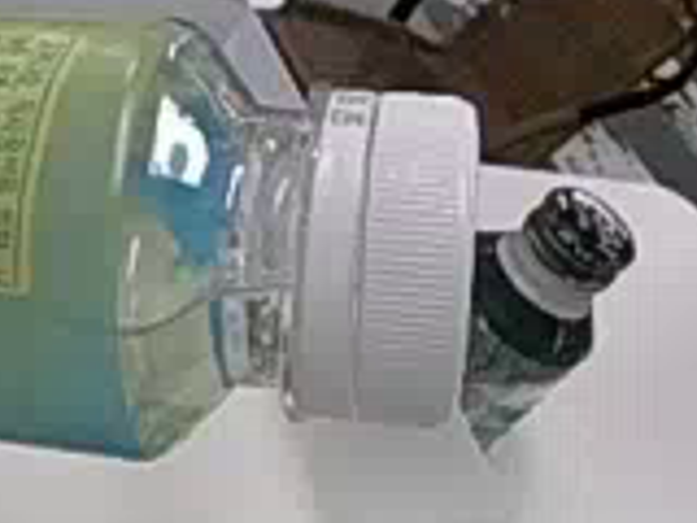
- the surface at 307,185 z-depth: 0.115 m.
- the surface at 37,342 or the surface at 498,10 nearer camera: The surface at 37,342.
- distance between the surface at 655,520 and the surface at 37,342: 0.414 m.
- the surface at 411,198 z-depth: 0.114 m.
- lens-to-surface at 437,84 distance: 1.458 m.
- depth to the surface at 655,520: 0.463 m.
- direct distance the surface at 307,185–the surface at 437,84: 1.376 m.
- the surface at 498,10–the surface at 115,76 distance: 1.514 m.
